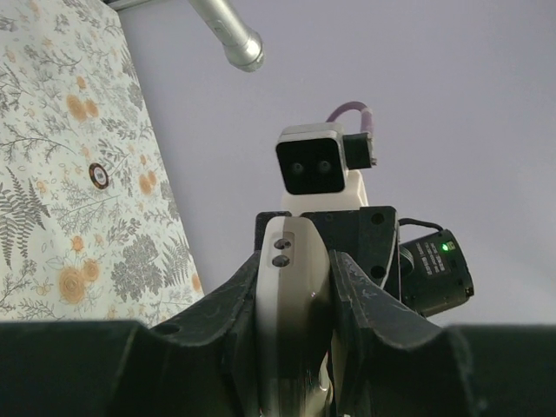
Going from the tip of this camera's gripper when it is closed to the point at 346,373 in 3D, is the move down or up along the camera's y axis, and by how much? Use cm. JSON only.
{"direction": "down", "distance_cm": 2.0}

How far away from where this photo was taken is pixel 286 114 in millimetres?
802

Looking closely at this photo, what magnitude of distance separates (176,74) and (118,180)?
31.1cm

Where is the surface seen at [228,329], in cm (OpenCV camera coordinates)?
(-1.0, 2.4, 7.5)

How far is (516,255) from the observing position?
2.538ft

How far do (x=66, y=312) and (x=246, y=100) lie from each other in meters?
0.535

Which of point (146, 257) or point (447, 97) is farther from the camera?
point (447, 97)

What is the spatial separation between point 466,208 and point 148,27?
783 millimetres

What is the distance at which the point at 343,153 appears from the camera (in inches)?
9.25

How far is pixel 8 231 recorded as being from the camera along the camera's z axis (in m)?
0.401

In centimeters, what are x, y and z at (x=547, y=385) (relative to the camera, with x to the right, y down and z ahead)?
(2.2, 1.5, 2.9)

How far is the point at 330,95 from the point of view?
2.579 ft

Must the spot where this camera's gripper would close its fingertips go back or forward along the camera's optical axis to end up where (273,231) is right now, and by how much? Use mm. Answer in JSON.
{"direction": "back", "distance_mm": 31}

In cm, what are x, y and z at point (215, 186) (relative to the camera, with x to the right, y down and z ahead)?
(-13.4, -4.9, 83.8)

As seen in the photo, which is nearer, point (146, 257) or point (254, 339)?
point (254, 339)

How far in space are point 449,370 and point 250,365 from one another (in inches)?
2.34

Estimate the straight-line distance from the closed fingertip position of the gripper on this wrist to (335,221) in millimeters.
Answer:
80

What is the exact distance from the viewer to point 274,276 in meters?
0.102

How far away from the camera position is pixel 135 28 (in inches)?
32.30

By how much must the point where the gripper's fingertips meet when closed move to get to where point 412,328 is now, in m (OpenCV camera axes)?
(0.016, 0.004, -0.077)

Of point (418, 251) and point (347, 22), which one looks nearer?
point (418, 251)

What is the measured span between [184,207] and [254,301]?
0.781 m

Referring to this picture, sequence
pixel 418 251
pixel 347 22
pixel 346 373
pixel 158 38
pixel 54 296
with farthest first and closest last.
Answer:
pixel 158 38 > pixel 347 22 > pixel 54 296 > pixel 418 251 > pixel 346 373

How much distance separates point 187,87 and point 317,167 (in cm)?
66.4

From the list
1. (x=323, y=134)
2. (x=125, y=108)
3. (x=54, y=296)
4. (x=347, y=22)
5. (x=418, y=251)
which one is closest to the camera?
(x=323, y=134)

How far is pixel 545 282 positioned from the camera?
0.773 m

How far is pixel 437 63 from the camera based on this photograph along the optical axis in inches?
29.57
